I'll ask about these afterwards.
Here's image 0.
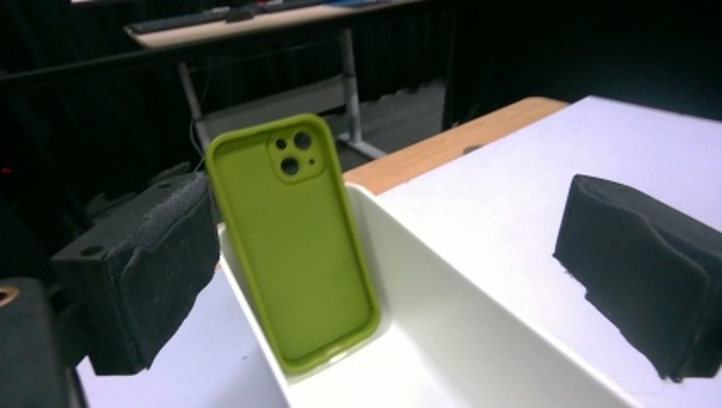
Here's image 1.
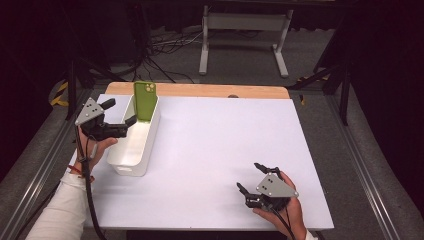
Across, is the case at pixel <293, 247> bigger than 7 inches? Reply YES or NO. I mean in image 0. NO
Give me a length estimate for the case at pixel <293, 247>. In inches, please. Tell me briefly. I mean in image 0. It measures roughly 6.1 inches.
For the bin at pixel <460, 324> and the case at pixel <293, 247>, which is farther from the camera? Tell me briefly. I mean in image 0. Probably the case.
